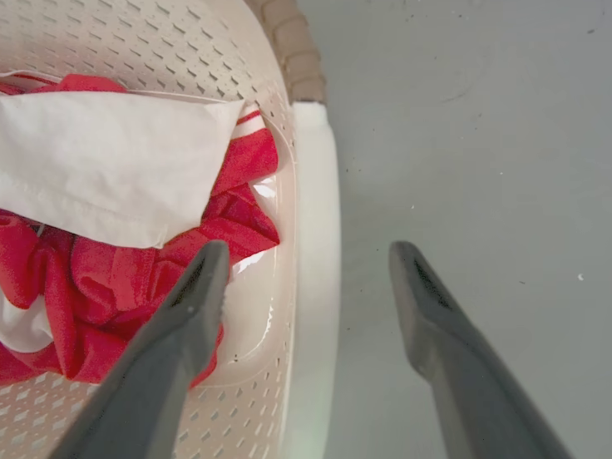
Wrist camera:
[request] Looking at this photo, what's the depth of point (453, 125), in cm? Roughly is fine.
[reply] Maybe 25 centimeters.
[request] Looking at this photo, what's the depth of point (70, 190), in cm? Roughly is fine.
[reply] Maybe 22 centimeters.
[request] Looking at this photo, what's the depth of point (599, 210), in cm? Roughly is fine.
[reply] Maybe 24 centimeters.
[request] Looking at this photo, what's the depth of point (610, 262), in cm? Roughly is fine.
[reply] Maybe 24 centimeters.
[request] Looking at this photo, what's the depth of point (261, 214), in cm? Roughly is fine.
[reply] Maybe 26 centimeters.
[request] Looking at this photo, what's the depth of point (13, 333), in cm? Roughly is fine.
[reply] Maybe 23 centimeters.
